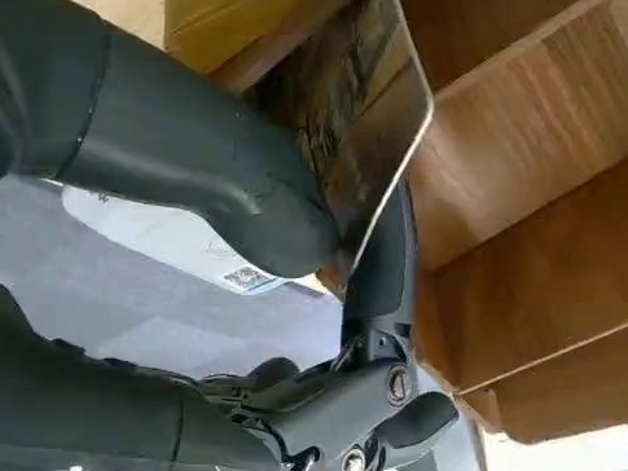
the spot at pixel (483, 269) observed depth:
22 centimetres
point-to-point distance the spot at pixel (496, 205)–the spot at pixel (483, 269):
3 centimetres
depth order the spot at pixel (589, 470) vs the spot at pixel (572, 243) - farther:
the spot at pixel (589, 470)
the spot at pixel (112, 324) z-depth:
230 centimetres
